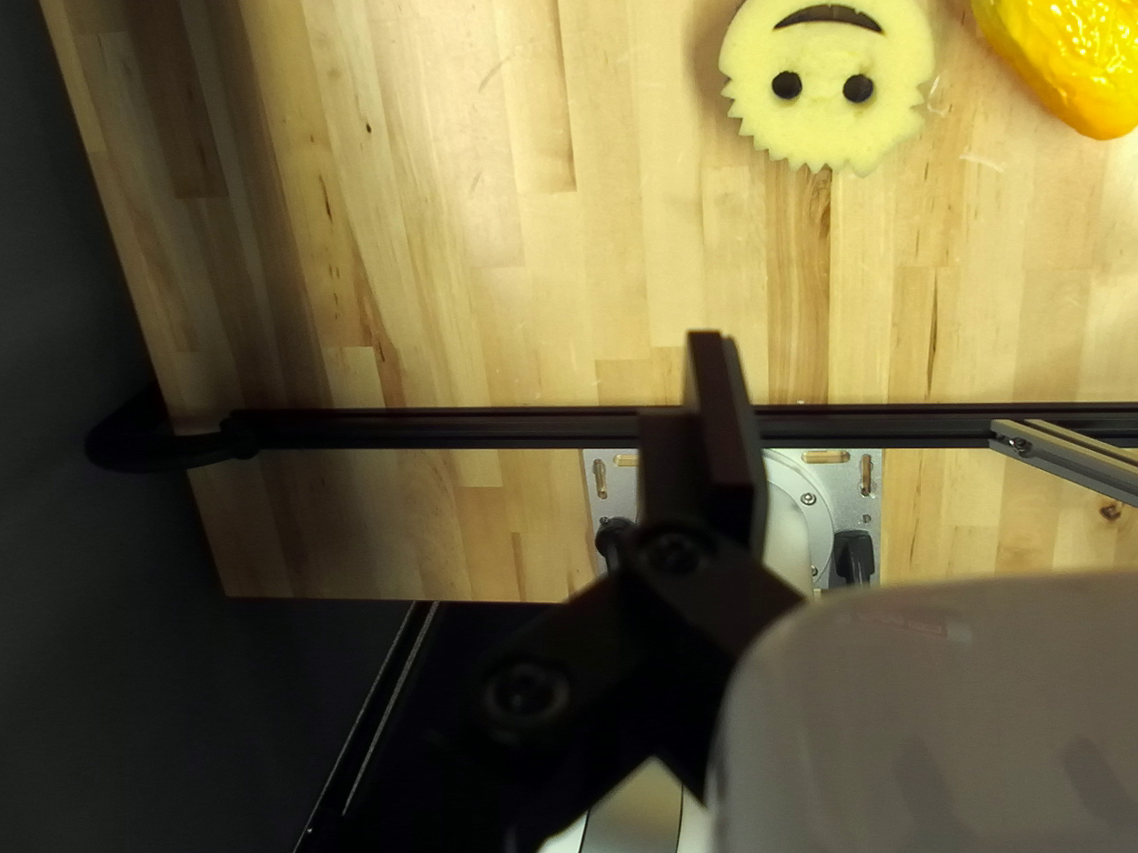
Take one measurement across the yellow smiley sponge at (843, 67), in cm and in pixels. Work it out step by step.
Actual span: about 9.7 cm
Opposite edges: (722, 43), (921, 83)
Apparent span = sqrt((921 - 722)^2 + (83 - 43)^2) = 203 px
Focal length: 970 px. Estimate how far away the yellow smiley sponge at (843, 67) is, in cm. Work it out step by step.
Depth = focal length * actual span / apparent span = 970 * 9.7 / 203 = 46.3 cm
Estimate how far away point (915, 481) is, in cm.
60.0
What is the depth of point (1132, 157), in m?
0.502
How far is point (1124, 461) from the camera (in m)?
0.500
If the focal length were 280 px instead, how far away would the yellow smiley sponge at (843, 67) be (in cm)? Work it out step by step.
Depth = focal length * actual span / apparent span = 280 * 9.7 / 203 = 13.4 cm
